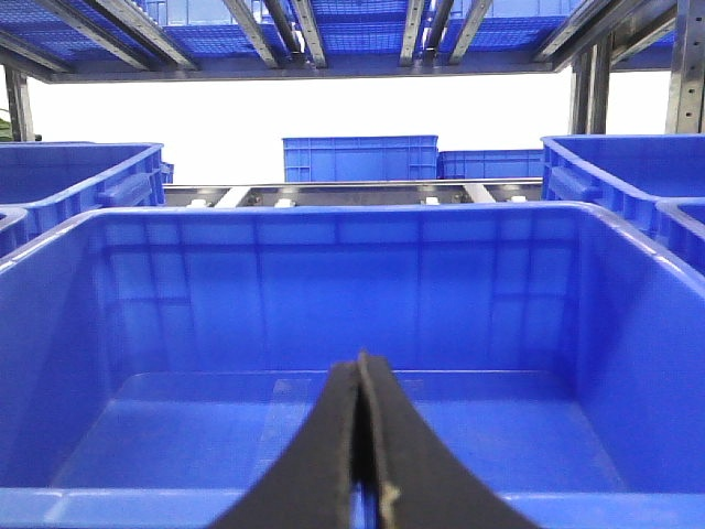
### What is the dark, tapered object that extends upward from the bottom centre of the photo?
It appears to be the robot's own gripper.

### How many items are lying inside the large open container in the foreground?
There are zero items inside it.

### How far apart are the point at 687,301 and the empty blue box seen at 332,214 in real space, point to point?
Approximately 0.8 feet.

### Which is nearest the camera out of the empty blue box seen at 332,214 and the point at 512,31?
The nearer one is the empty blue box seen at 332,214.

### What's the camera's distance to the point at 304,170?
I'd estimate 5.0 feet.

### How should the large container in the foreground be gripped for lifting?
Firmly, by its rim

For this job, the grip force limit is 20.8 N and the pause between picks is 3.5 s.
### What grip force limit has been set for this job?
20.8 N

